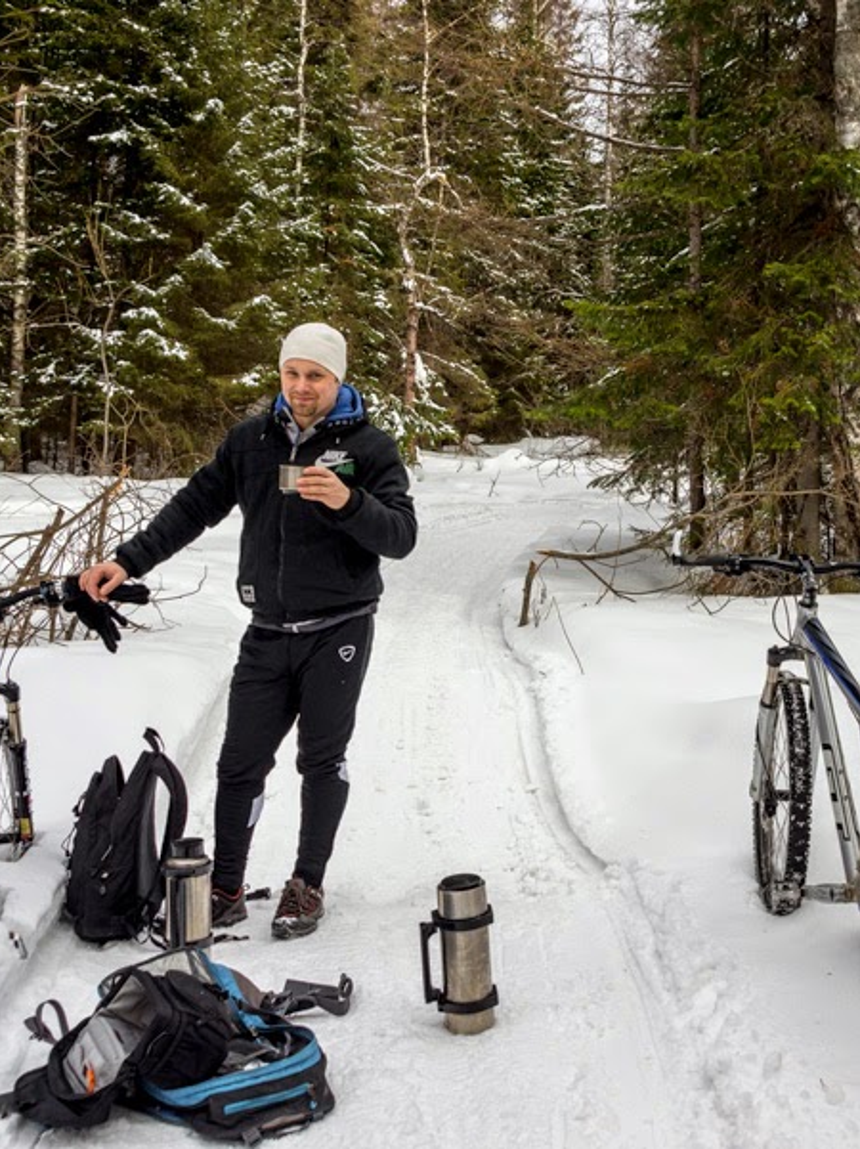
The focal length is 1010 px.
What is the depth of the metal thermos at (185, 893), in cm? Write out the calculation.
Opposite edges: (188, 837), (188, 949)
Physical size across the line of sight ≈ 34.9 cm
Size in the image = 949 − 837 = 112 px
Distance from the camera = focal length × physical size ÷ size in the image = 1010 × 34.9 ÷ 112 = 314.7 cm
